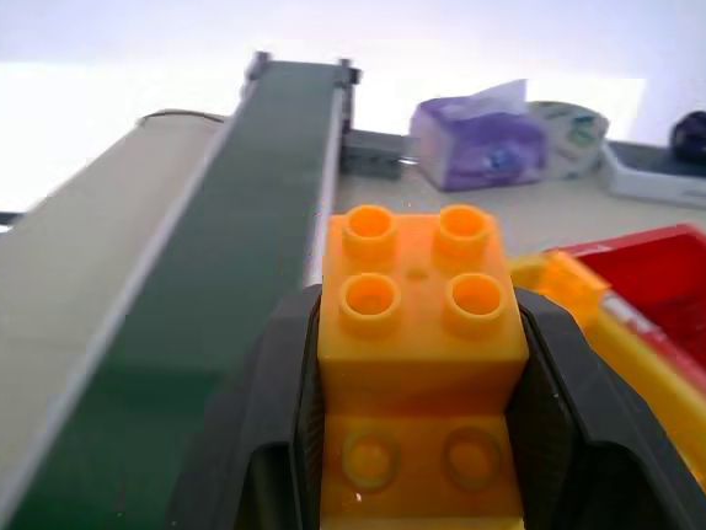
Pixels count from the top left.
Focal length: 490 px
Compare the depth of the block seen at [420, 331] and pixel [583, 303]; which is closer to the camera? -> The block seen at [420, 331].
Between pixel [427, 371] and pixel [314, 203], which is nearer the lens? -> Pixel [427, 371].
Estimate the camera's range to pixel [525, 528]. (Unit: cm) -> 7.1 cm.
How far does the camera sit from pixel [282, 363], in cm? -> 6.9 cm.
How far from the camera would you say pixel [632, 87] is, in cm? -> 76.7 cm.
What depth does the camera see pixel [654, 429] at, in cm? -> 6.1 cm.
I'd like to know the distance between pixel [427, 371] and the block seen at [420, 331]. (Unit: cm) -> 0.6 cm.
